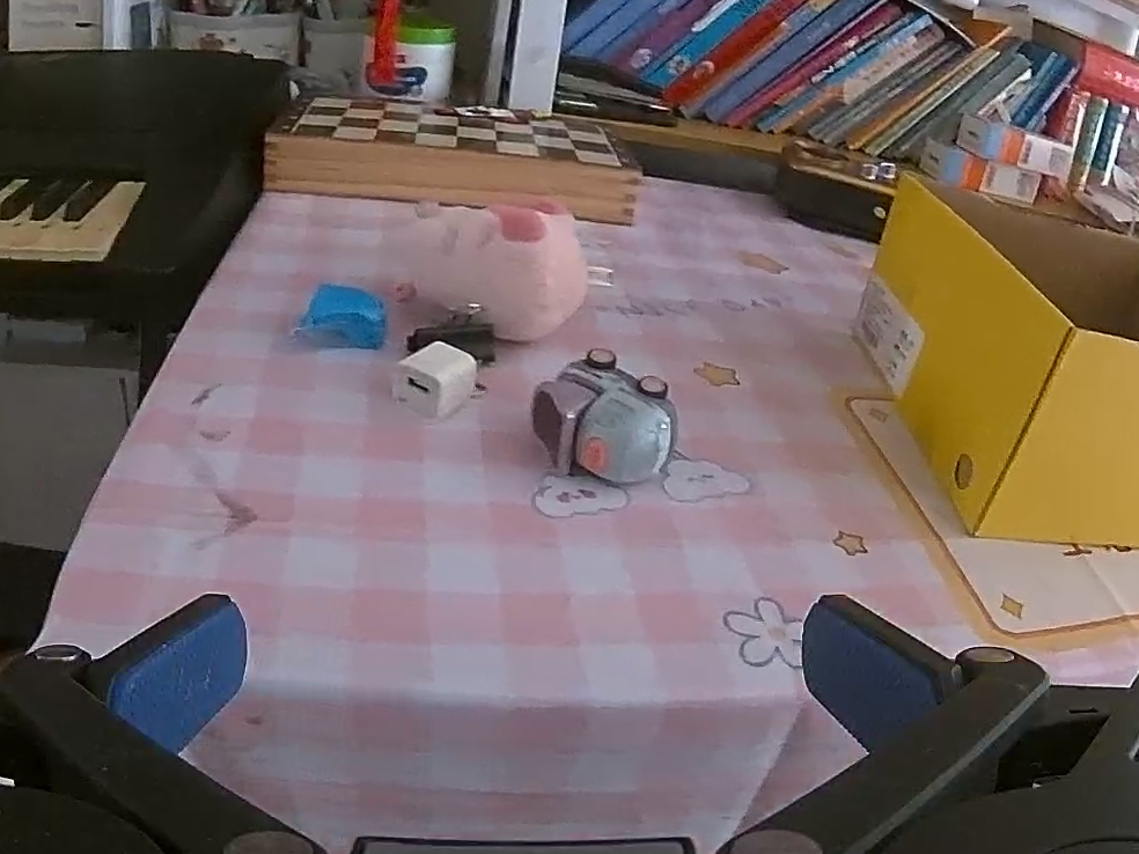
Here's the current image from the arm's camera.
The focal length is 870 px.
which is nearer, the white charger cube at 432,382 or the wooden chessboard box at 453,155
white charger cube
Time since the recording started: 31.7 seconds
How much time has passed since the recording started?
31.7 seconds have passed since the recording started.
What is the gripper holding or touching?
The gripper isn't holding or touching anything.
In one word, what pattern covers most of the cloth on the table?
Checked
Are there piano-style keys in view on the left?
Yes, black and white keys can be seen on the left.
